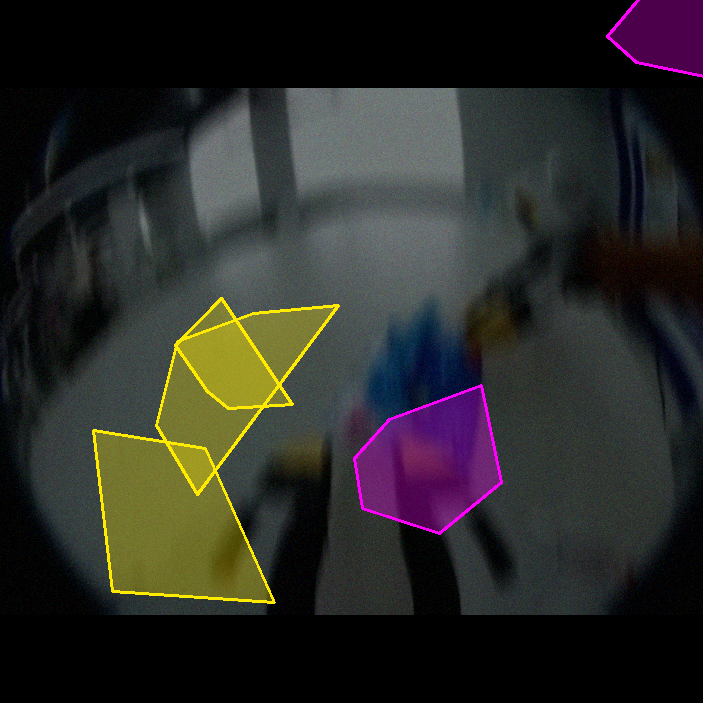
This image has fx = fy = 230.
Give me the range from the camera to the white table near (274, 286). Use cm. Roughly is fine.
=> 40 centimetres
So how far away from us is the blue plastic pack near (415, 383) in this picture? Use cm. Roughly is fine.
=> 16 centimetres
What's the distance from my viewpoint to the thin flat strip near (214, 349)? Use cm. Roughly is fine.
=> 26 centimetres
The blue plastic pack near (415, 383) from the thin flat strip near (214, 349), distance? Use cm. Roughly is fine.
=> 25 centimetres
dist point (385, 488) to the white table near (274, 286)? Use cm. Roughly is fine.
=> 38 centimetres
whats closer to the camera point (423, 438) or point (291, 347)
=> point (423, 438)
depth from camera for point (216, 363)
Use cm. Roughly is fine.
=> 24 centimetres
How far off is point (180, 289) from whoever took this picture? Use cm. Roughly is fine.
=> 52 centimetres
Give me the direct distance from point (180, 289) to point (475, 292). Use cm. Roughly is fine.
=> 74 centimetres
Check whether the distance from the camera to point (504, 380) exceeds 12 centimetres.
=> yep
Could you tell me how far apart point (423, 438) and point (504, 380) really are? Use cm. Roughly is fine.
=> 11 centimetres
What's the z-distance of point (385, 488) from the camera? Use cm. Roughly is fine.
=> 13 centimetres
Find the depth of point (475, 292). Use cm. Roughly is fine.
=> 32 centimetres
